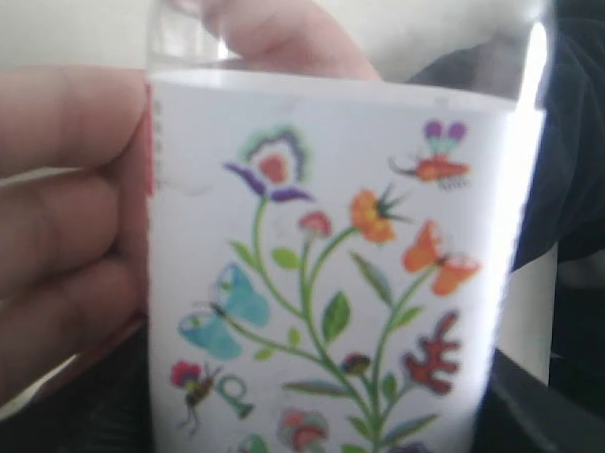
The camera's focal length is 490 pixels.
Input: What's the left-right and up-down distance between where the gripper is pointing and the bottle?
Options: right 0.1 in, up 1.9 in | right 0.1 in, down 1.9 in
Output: right 0.1 in, up 1.9 in
